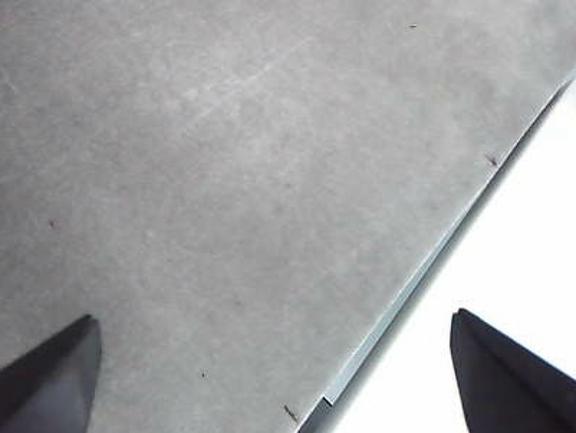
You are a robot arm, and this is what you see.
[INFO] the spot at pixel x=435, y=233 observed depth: 39 centimetres.
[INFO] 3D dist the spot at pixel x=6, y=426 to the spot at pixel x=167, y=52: 29 centimetres.
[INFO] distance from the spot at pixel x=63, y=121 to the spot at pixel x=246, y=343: 14 centimetres.
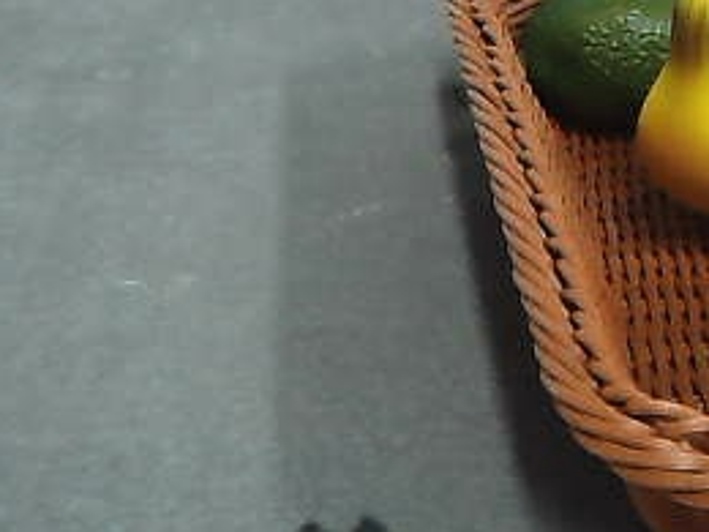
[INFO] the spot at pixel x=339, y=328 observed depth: 35 centimetres.
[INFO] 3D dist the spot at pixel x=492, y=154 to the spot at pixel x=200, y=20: 28 centimetres.
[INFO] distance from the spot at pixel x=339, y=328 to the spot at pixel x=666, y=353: 9 centimetres.
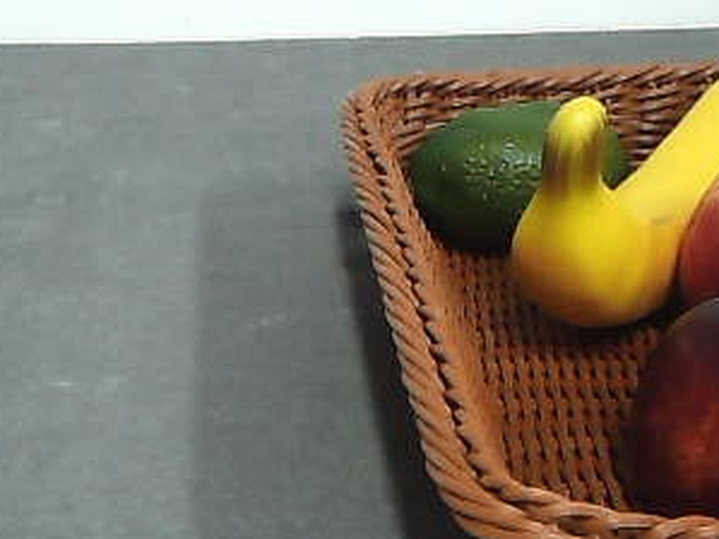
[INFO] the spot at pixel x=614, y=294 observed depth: 35 centimetres.
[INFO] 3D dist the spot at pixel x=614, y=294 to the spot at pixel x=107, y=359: 17 centimetres.
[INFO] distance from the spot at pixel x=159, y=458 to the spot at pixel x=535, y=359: 13 centimetres.
